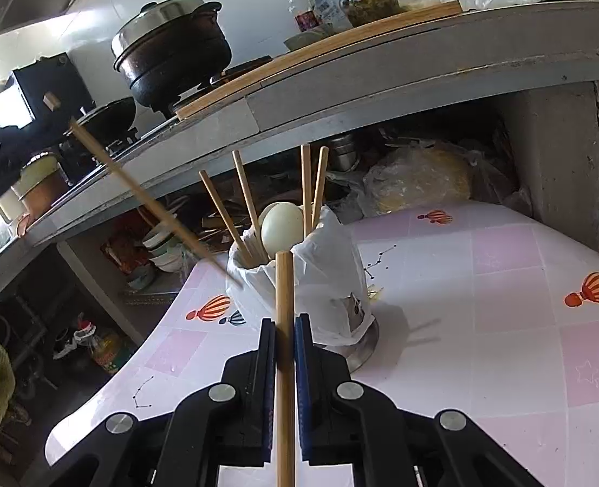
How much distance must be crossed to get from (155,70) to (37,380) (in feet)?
5.061

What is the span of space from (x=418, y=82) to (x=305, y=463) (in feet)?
1.419

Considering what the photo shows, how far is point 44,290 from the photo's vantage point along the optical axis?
1352 mm

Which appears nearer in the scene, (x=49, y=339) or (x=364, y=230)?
(x=364, y=230)

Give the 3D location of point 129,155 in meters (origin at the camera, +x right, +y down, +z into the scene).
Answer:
(-0.321, -0.169, 0.557)

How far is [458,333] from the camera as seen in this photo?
13.00 inches

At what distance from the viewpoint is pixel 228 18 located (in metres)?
0.854

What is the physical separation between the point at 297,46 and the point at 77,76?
1.129m

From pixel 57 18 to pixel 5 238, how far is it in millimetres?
1134

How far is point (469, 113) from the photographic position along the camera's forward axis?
0.742 m

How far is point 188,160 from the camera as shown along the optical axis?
519mm

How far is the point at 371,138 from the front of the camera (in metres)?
0.860

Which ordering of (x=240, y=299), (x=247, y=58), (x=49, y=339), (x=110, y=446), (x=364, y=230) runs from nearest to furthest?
(x=110, y=446) → (x=240, y=299) → (x=364, y=230) → (x=247, y=58) → (x=49, y=339)

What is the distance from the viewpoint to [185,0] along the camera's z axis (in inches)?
23.15

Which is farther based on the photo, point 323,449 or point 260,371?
point 260,371

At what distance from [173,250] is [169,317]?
37.1 centimetres

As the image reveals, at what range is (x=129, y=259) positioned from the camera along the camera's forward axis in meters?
1.157

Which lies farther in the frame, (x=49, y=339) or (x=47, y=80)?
(x=49, y=339)

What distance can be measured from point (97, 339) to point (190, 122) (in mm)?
1076

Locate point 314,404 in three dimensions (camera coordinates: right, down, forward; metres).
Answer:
(0.004, 0.039, 0.074)

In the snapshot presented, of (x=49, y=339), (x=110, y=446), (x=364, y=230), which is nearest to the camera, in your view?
(x=110, y=446)

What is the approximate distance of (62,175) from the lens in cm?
99.6

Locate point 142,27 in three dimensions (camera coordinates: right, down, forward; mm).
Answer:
(-339, -479, 562)
